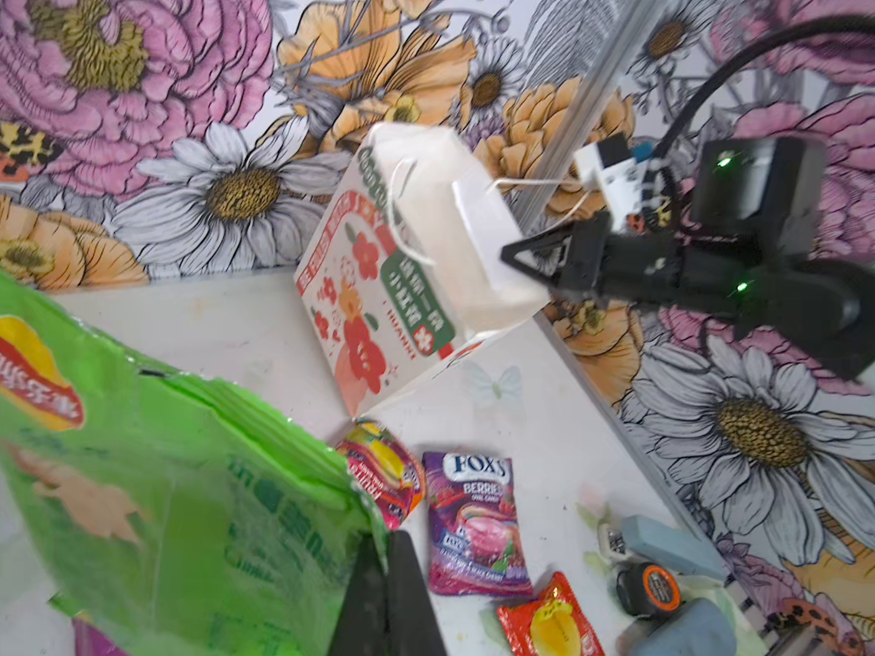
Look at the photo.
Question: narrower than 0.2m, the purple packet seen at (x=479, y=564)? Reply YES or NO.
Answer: YES

